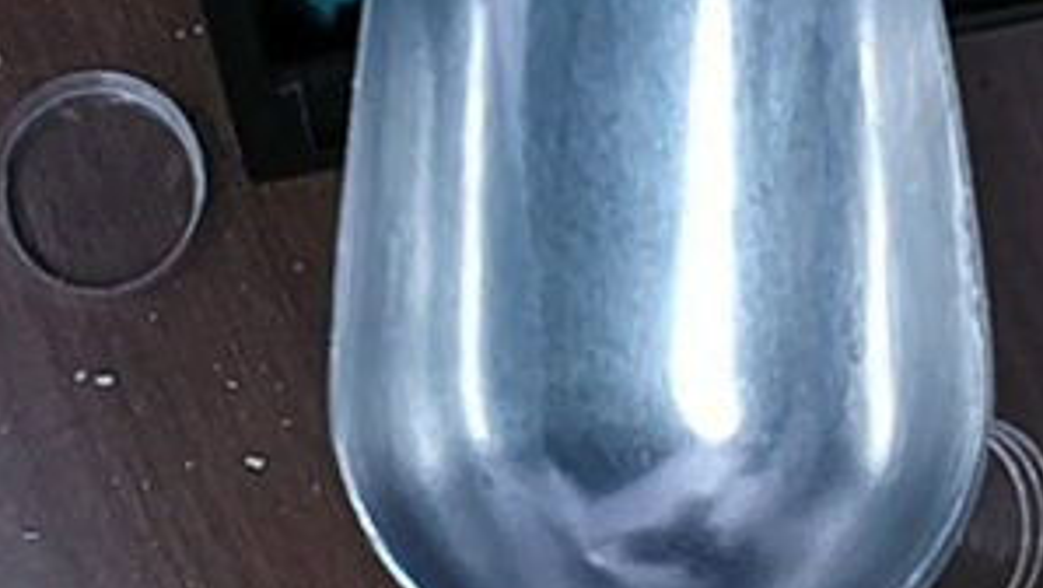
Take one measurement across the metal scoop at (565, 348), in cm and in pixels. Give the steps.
Actual size ≈ 6.0 cm
Opposite edges: (334, 348), (985, 348)
Apparent size = 985 - 334 = 651 px
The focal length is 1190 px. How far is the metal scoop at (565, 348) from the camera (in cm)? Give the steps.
Depth = focal length · actual size / apparent size = 1190 · 6.0 / 651 = 11.0 cm
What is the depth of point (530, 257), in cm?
11.4
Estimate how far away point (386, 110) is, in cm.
11.2
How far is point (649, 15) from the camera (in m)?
0.126
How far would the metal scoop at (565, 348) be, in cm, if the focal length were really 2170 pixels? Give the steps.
Depth = focal length · actual size / apparent size = 2170 · 6.0 / 651 = 20.0 cm
